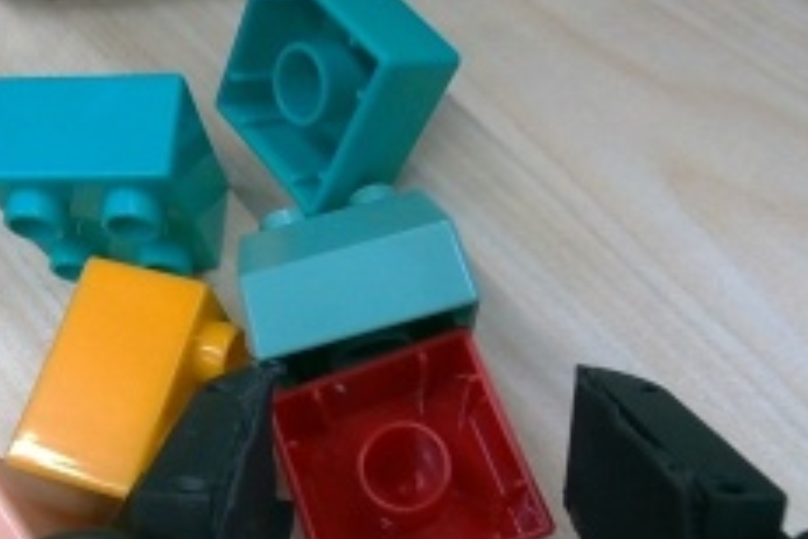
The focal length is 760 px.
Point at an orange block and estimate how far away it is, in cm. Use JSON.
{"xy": [145, 344], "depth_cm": 10.5}
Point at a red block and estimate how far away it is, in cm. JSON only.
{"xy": [417, 502], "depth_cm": 10.7}
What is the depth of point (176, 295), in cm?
10.7
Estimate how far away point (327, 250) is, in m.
0.107
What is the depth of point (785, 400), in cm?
12.7
